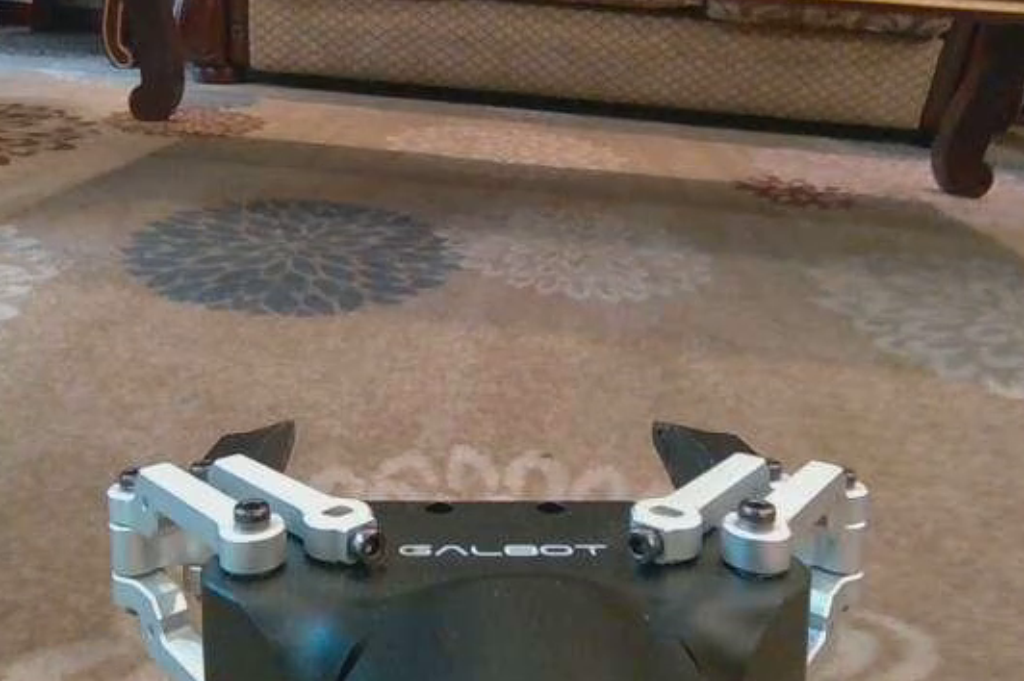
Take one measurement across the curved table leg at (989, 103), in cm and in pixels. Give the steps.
Actual span ~ 10.2 cm
Edges: (957, 89), (1014, 115)
Span in pixels = sqrt((1014 - 957)**2 + (115 - 89)**2) = 63 px
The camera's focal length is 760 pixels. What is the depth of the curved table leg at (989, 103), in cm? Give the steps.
Depth = focal length * actual span / span in pixels = 760 * 10.2 / 63 = 123.0 cm
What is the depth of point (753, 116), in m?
1.834
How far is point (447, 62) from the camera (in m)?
1.846
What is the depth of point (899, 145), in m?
1.777
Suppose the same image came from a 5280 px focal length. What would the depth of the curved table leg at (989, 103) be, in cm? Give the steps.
Depth = focal length * actual span / span in pixels = 5280 * 10.2 / 63 = 854.9 cm
